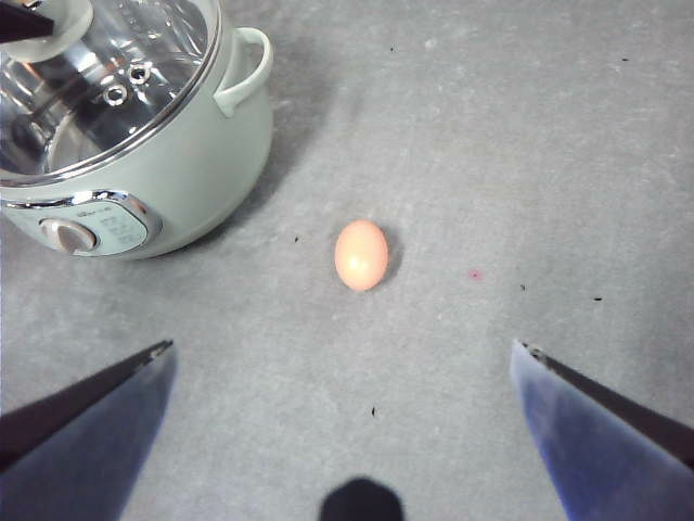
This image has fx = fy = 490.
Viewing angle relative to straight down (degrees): 28
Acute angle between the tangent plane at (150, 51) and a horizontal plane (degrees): 60
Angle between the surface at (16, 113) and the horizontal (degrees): 80
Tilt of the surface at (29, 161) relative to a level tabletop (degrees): 80
